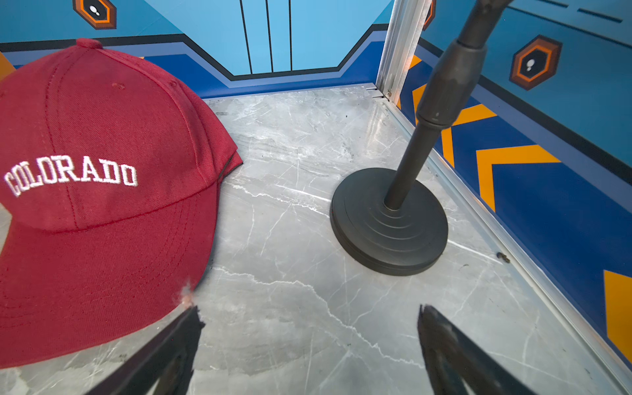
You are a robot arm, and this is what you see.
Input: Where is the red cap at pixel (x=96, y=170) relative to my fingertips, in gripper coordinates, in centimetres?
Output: Left by 15.3 cm / up by 3.1 cm / forward by 8.4 cm.
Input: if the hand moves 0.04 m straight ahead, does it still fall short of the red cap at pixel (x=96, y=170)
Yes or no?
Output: Yes.
